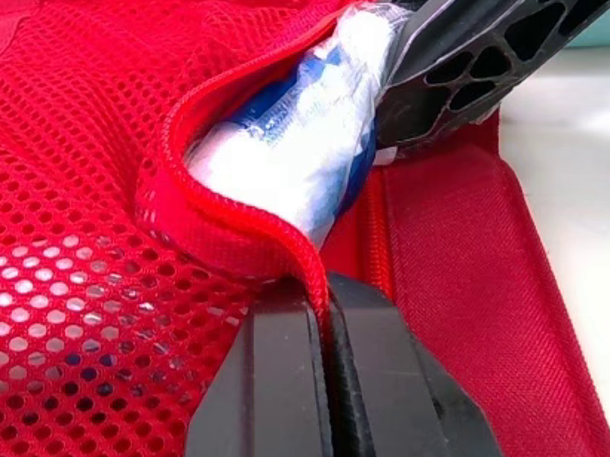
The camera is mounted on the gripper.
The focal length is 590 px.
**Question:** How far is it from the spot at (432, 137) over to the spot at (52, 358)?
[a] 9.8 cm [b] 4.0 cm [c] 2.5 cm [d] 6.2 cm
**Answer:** a

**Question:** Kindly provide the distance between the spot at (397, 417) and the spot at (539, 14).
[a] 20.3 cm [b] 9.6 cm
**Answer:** b

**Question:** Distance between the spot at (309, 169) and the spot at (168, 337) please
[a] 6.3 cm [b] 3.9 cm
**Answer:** b

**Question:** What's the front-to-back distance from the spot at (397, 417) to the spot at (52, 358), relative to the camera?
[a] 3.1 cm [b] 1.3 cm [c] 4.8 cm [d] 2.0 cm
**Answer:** a

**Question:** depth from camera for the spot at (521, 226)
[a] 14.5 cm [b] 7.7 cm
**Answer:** a

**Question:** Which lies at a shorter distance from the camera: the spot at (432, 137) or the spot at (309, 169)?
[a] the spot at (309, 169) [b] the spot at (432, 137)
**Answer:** a

